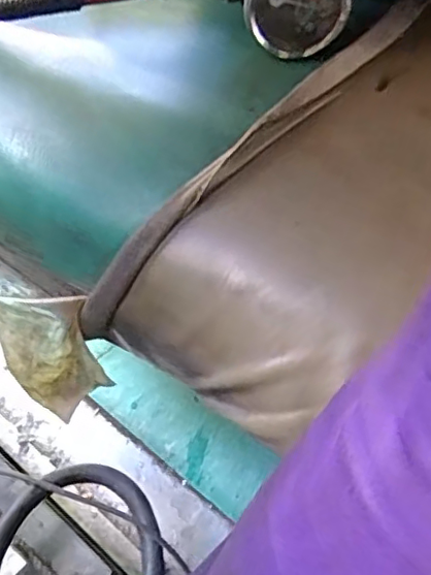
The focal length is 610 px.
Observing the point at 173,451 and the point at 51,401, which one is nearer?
the point at 51,401

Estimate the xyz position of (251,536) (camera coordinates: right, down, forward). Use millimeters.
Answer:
(13, 88, 214)

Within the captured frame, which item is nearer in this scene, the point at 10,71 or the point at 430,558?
the point at 430,558

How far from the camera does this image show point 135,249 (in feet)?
0.91

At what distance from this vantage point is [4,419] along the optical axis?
58.5 centimetres

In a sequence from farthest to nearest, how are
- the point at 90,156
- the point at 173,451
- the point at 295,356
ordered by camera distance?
1. the point at 173,451
2. the point at 90,156
3. the point at 295,356

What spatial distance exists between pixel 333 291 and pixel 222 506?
0.34 meters

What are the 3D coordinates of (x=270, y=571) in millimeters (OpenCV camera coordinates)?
(18, 92, 196)

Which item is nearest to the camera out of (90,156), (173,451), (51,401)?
(90,156)

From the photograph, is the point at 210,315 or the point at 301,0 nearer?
the point at 210,315

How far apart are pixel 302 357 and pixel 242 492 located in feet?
1.08

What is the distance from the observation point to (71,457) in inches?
22.20

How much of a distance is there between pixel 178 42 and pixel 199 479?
37.0cm

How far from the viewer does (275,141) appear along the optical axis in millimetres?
291

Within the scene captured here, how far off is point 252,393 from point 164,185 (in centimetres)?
10.2

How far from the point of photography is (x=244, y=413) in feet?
0.91

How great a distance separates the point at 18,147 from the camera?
305 millimetres

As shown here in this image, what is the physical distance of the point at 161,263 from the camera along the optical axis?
0.27m

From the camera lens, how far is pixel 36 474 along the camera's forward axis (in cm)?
55.1

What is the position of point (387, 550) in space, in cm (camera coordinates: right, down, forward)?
(4.5, 6.9, 15.8)

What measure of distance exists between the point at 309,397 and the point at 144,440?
0.36 meters

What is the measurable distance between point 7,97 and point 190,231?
0.12 meters

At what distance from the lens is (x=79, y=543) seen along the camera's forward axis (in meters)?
0.44
